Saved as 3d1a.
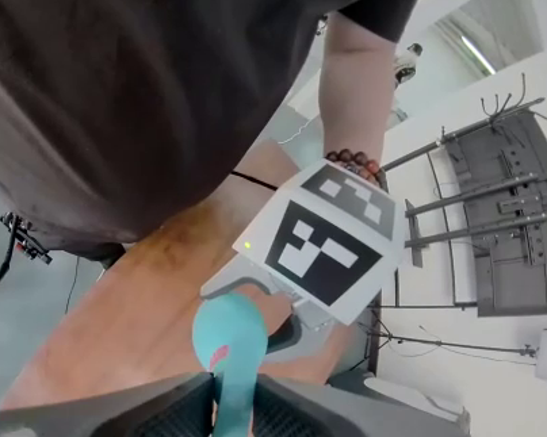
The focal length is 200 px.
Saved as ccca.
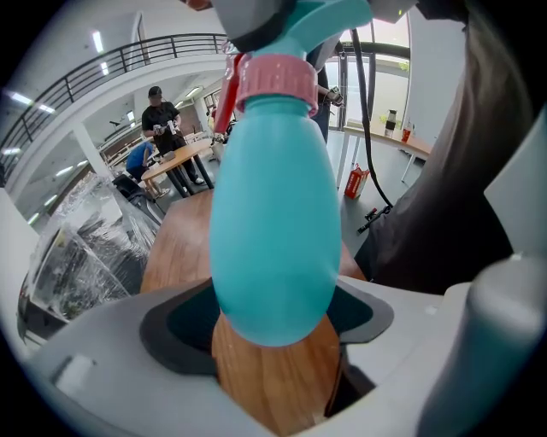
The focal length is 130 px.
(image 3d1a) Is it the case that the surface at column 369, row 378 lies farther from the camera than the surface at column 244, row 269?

Yes.

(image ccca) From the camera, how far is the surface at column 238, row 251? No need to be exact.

About 7cm.

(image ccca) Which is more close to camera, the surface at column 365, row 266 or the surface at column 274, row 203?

The surface at column 274, row 203.

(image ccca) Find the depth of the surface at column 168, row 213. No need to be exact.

About 48cm.

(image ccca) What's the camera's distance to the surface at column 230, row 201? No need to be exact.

About 7cm.

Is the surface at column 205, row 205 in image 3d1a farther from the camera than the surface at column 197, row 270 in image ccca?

Yes.

